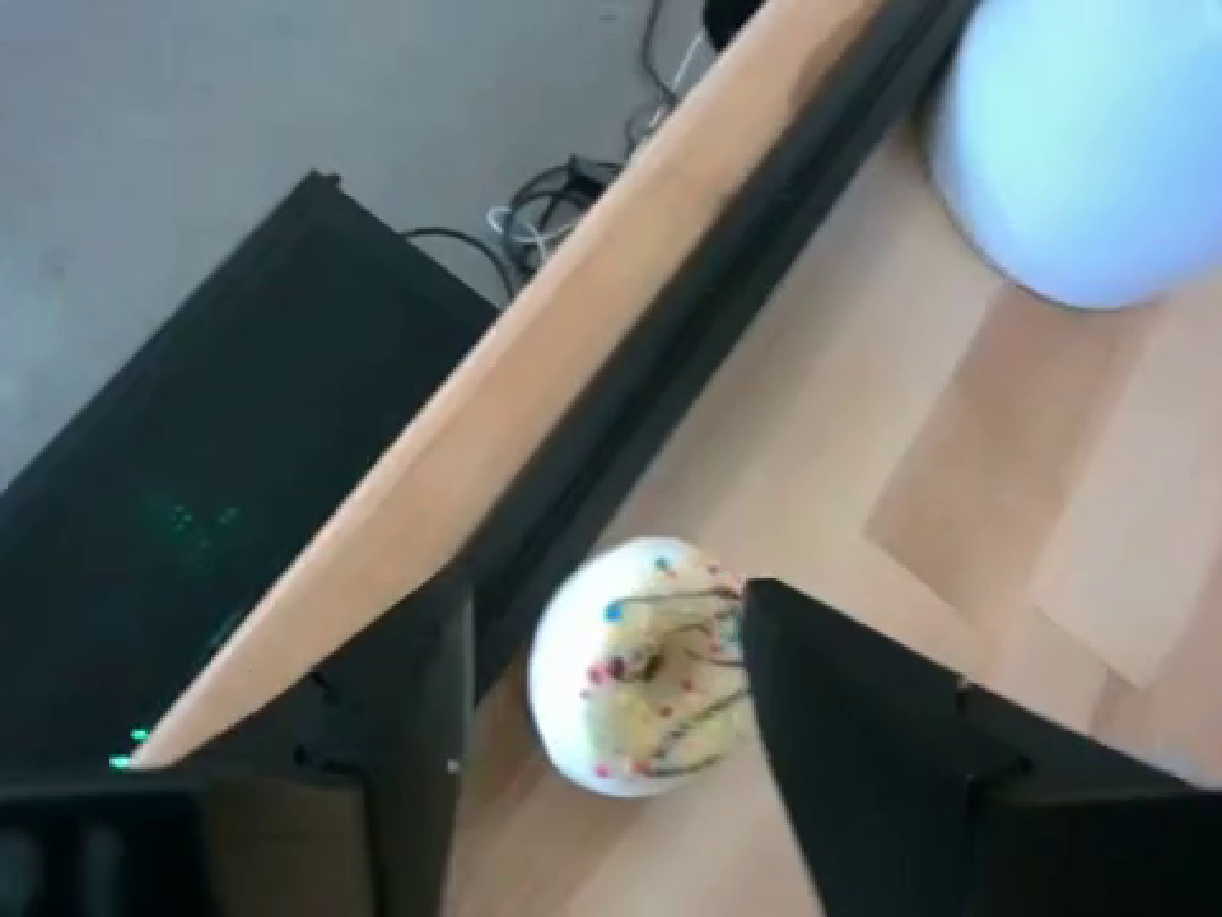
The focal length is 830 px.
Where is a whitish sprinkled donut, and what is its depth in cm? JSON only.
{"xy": [645, 694], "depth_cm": 14.5}
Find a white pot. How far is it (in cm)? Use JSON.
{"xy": [1111, 154], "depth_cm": 18.3}
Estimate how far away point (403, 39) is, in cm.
115.9
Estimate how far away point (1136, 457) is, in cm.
21.2
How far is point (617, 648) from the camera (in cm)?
14.4
